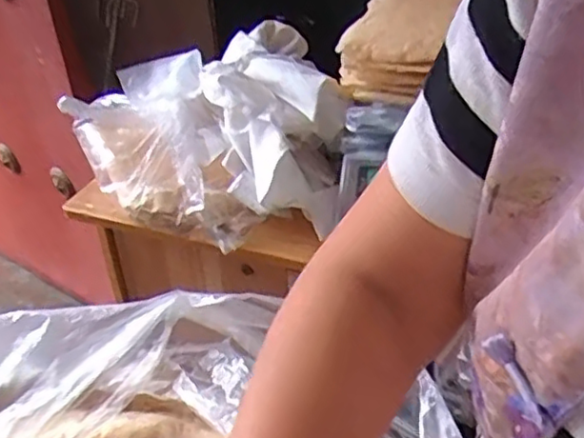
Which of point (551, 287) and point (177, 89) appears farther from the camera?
point (177, 89)

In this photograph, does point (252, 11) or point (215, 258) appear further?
point (252, 11)

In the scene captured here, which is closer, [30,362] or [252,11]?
[30,362]

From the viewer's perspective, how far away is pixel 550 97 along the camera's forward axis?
25.8cm

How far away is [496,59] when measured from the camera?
0.923ft

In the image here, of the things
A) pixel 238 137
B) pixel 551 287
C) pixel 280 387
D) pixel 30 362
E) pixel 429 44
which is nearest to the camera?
pixel 551 287

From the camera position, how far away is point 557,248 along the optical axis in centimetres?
24.9

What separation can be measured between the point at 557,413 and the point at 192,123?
73.3cm

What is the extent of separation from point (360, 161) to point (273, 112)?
0.406 feet

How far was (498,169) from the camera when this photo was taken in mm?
285

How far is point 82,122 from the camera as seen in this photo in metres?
1.006

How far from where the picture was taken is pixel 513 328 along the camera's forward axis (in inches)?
10.84

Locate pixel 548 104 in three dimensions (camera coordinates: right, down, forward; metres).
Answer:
(0.096, -0.043, 0.261)

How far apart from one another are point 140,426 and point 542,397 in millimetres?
449

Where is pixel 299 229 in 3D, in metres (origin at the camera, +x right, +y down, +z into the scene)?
(0.010, 0.014, 0.879)

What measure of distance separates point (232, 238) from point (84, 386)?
30.2 centimetres

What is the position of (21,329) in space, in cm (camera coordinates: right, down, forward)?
(-25.0, 10.2, 60.8)

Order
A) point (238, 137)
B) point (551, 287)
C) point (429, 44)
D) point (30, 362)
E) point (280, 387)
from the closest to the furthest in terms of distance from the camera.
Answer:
point (551, 287)
point (280, 387)
point (30, 362)
point (429, 44)
point (238, 137)

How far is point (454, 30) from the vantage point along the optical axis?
1.017 feet

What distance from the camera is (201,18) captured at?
1.493 meters

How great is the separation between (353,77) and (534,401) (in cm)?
62.5

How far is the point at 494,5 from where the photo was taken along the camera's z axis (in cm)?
28.1

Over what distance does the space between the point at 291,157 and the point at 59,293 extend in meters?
1.736
